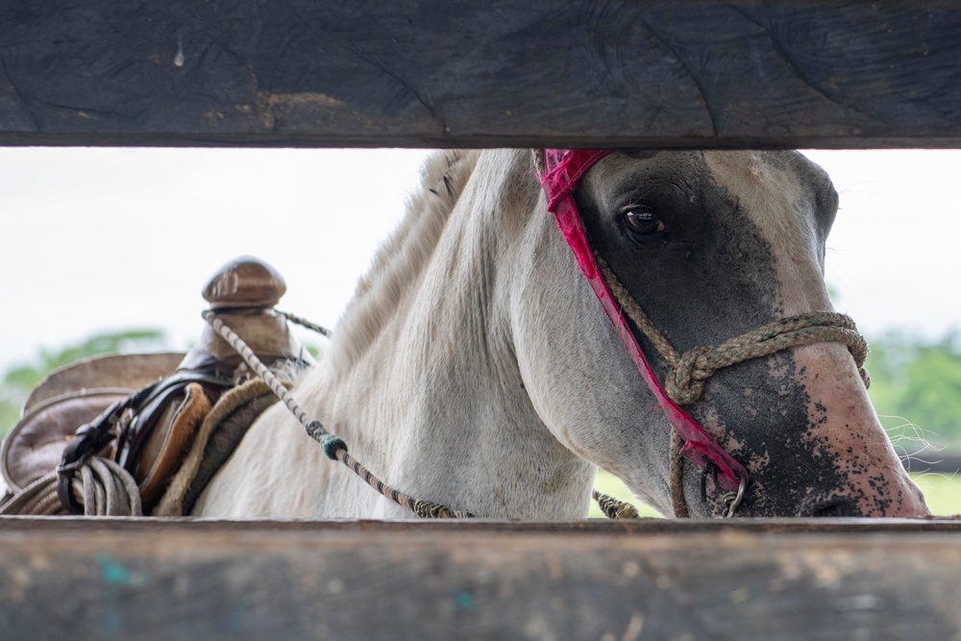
The photo places the braided lead rope @ <326, 436> at a depth of 6.2 feet.
The camera is separated from the rope knot @ <690, 375> by 5.0 feet.
From the viewpoint of this photo, point <7, 55> is 3.7 feet away.
Measured from the camera, the farther of point <69, 492> and point <53, 80> is point <69, 492>.
Seen from the camera, point <112, 499> lies at a depth of 7.0 feet.
